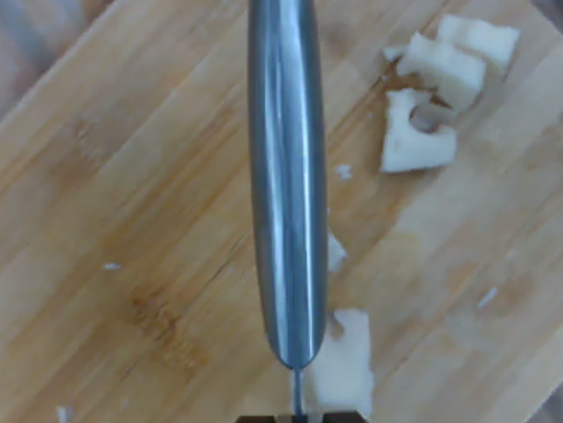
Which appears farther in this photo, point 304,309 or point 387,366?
point 387,366

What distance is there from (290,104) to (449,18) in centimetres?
15.8

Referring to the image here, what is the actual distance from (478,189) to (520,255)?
33mm

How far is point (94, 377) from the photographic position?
1.011ft

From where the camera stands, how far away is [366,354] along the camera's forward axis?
31.6 cm

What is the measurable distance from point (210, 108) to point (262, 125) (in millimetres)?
148

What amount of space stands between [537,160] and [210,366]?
157 mm

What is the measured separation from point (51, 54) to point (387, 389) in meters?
0.19

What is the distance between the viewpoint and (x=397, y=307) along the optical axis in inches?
12.46

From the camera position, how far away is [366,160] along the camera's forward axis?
31.3 centimetres

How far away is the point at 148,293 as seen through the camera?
308 mm

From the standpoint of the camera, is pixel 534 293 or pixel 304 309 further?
pixel 534 293

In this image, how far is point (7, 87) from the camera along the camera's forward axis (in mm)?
317

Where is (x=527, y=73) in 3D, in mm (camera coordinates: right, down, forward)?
(100, -56, 317)

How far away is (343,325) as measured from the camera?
1.033 feet

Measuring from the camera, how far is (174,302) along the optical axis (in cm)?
30.9

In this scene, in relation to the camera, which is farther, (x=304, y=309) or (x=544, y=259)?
(x=544, y=259)

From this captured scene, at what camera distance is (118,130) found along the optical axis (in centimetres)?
30.4

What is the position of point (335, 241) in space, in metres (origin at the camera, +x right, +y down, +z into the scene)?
(0.022, 0.012, 0.313)

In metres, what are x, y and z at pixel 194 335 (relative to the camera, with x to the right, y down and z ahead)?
(-0.034, 0.049, 0.311)

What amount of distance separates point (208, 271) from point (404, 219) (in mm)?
81
